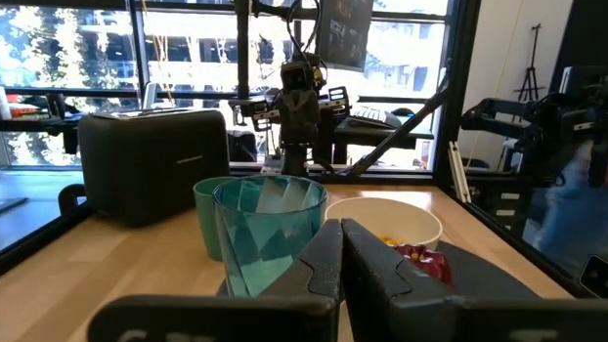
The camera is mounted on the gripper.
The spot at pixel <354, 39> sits 132 cm from the camera.
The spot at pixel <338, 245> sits 8 cm from the camera.
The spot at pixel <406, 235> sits 45 cm from the camera.
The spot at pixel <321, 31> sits 108 cm from the camera.
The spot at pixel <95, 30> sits 339 cm from the camera.
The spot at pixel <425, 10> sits 341 cm from the camera.
